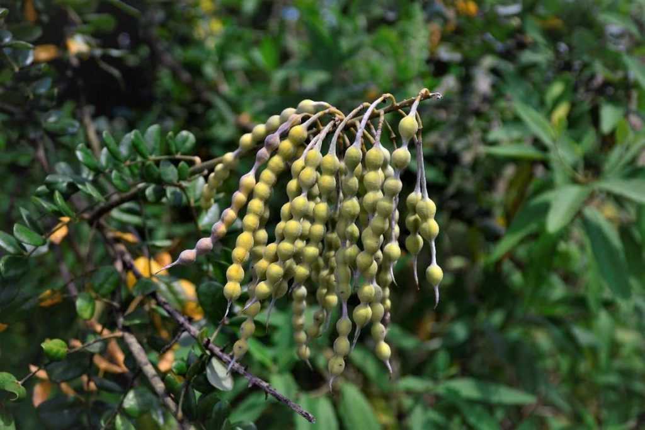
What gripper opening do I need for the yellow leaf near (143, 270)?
1.2cm

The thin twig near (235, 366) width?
0.4cm

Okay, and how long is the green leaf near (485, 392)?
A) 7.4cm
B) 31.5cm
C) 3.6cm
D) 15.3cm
A)

